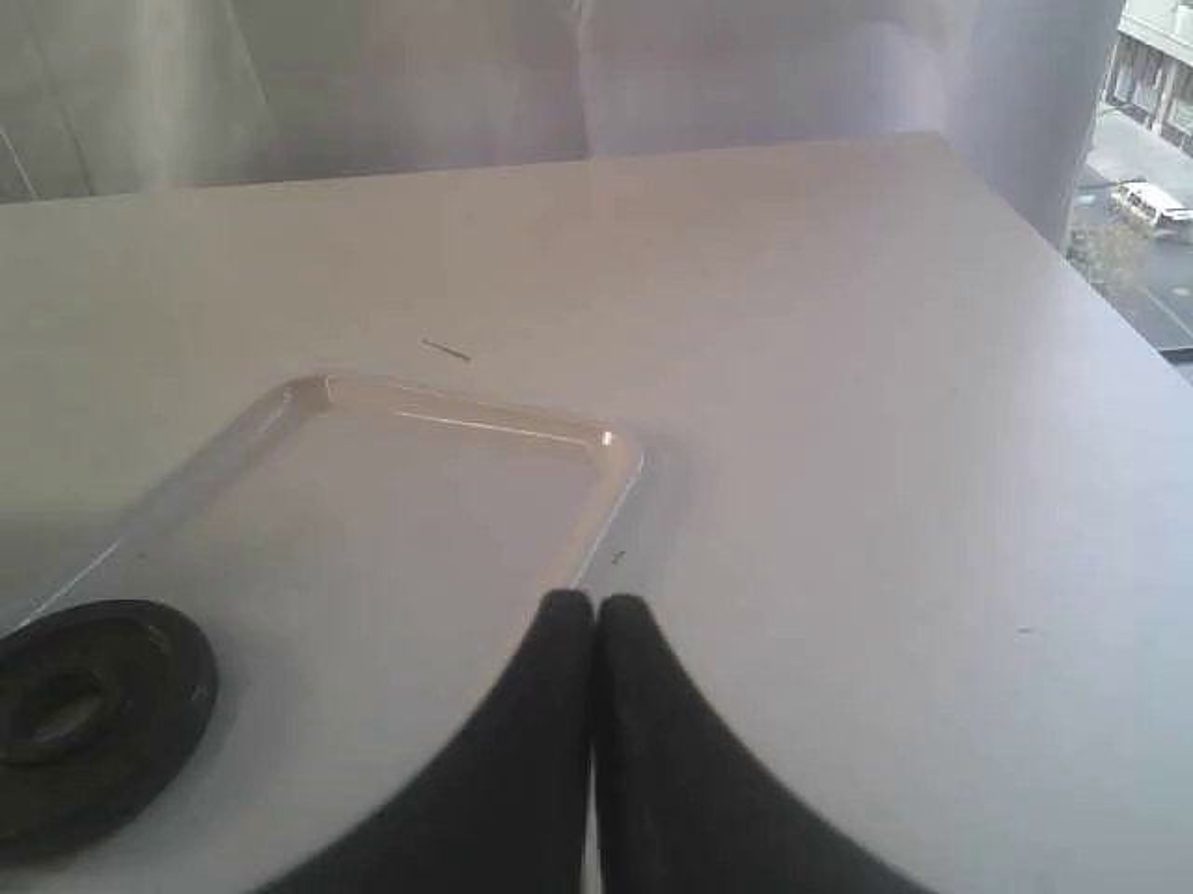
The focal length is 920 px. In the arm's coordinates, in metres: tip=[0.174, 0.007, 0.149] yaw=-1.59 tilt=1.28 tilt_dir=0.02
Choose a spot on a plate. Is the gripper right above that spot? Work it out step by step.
Plate: at (86, 716)
Spot straight below the gripper: below the picture
Gap right in the picture ~ -0.188 m
Gap up in the picture ~ 0.108 m
Picture right, in the arm's axes = (cos(yaw), sin(yaw)) = (cos(-1.59), sin(-1.59)) = (-0.019, -1.000)
Picture up, in the arm's axes = (-sin(yaw), cos(yaw)) = (1.000, -0.019)
Move = gap right * picture right + gap up * picture up = -0.188 * (-0.019, -1.000) + 0.108 * (1.000, -0.019) = (0.112, 0.186) m
New position = tip + move = (0.174, 0.007) + (0.112, 0.186) = (0.286, 0.193) m
Distance to move = sqrt(0.112**2 + 0.186**2) = 0.217 m
Lined up (within 0.02 m)? 0.217 >= 0.02, so no
